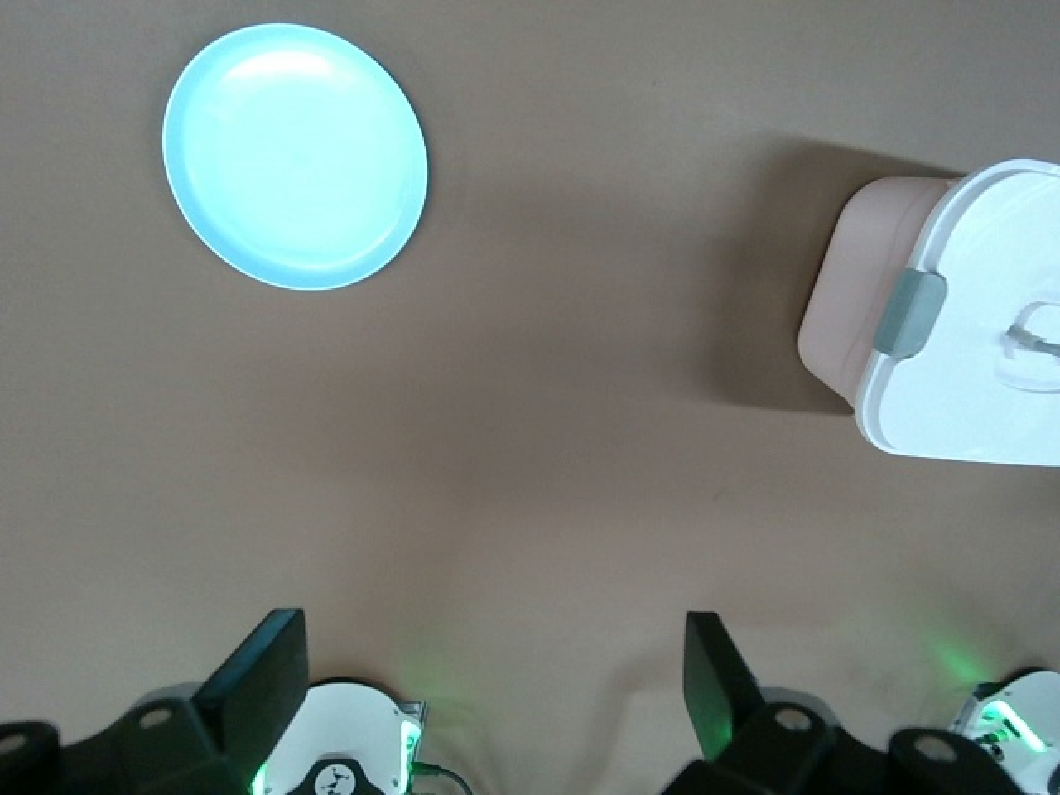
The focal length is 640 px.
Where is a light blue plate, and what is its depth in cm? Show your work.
Position in the image: (295, 149)
Opposite edges: (207, 245), (381, 70)
Apparent span = sqrt((381 - 207)**2 + (245 - 70)**2) = 247 px
Actual span ~ 18.4 cm
Depth = focal length * actual span / apparent span = 640 * 18.4 / 247 = 47.7 cm
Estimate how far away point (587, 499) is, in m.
0.676
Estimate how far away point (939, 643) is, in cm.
91.8
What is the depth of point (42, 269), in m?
0.479
